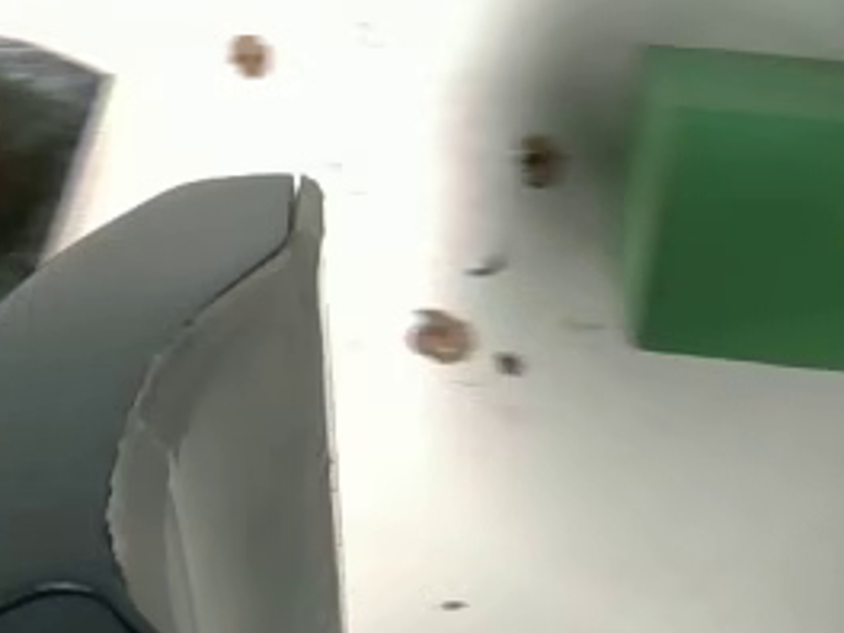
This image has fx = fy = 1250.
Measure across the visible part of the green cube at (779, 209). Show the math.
Actual size ≈ 5.1 cm
Endpoints: (762, 361), (796, 59)
Apparent size = √((796 - 762)² + (361 - 59)²) = 304 px
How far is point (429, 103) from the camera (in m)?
0.225
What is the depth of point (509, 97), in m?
0.224
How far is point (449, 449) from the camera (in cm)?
25.5
